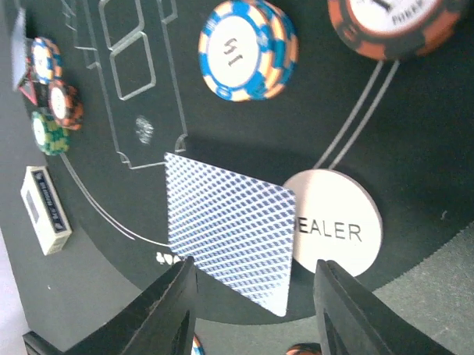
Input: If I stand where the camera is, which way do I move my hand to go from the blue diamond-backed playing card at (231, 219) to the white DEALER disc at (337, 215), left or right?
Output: right
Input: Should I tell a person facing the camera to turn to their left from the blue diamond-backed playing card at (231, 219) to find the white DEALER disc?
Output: yes
